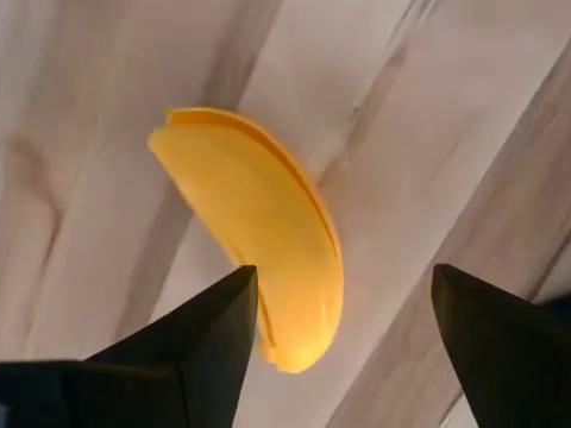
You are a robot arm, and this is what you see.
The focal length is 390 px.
The point at (111, 83) appears at a camera distance of 0.14 m.
From the lens, the point at (570, 130) is about 0.12 m away.
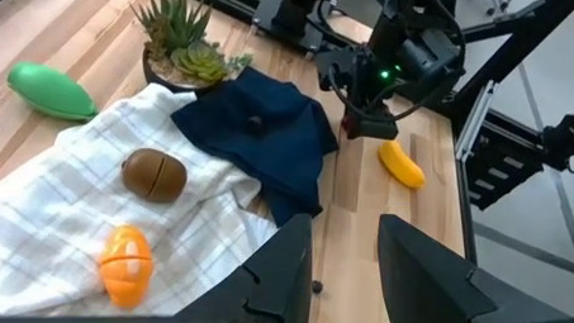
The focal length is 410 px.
The point at (344, 75) appears at a camera distance of 0.55 m.
From the lens, the point at (487, 246) is about 1.87 m away.
